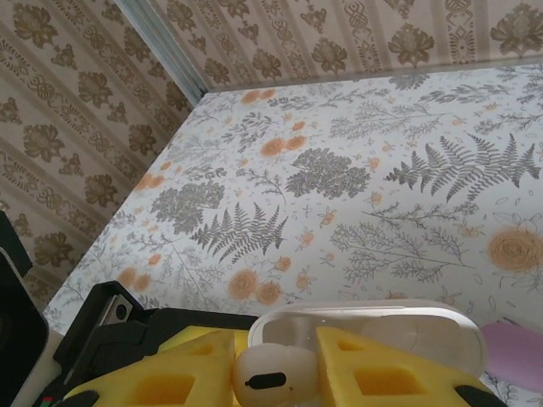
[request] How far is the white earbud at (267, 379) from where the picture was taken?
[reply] about 81 mm
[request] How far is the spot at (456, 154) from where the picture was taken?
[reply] about 437 mm
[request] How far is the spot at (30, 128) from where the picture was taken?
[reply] about 638 mm
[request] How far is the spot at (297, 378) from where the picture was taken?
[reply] about 82 mm
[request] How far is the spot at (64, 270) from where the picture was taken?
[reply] about 711 mm
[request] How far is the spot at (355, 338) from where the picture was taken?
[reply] about 83 mm
